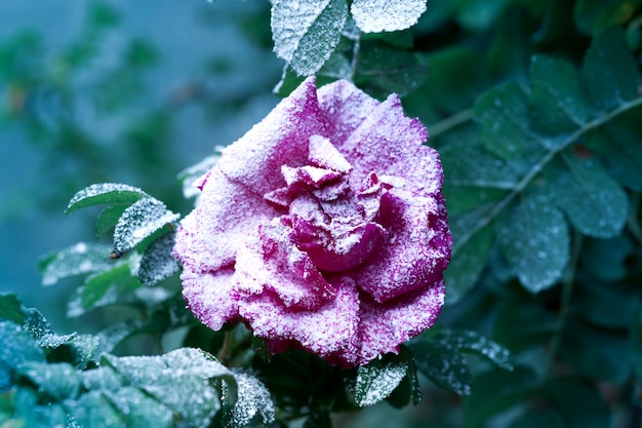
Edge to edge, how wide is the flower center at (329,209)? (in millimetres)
About 35 millimetres.
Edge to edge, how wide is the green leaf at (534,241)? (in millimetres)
About 24 millimetres.
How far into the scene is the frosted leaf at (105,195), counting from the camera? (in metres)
Roughly 0.294 metres from the viewpoint.
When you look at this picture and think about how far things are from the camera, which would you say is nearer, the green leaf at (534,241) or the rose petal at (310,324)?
The rose petal, I think.
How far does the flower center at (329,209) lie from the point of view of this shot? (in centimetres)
Looks like 27.4 centimetres.
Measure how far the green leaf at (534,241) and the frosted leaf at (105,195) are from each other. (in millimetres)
approx 153 millimetres
